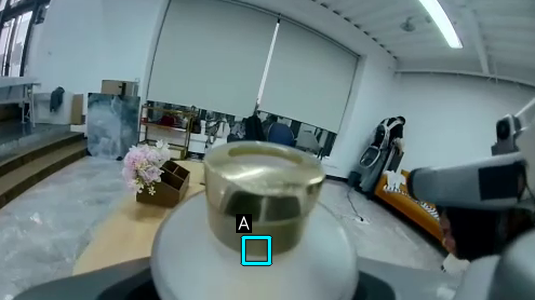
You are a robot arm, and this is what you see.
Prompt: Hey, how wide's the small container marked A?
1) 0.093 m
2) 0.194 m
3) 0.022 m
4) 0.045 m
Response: 4

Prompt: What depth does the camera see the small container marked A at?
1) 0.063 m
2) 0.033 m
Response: 1

